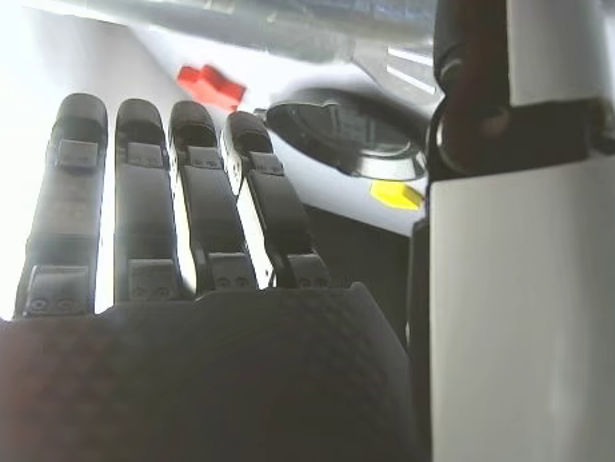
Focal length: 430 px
[request] camera to point x=171, y=55 distance pls
No need to be exact. Reply in plain English.
[reply] It's 41 centimeters away.
[request] Please report the distance between the lens and point x=271, y=75. No need to be exact. Reply in plain English.
[reply] I'd say 37 centimeters.
[request] From the viewpoint of this shot, is point x=336, y=143 under 20 centimeters away? Yes or no?
[reply] no
[request] How far is point x=215, y=88 from where the picture was taken? No need to be exact. Reply in plain English.
[reply] Roughly 40 centimeters.
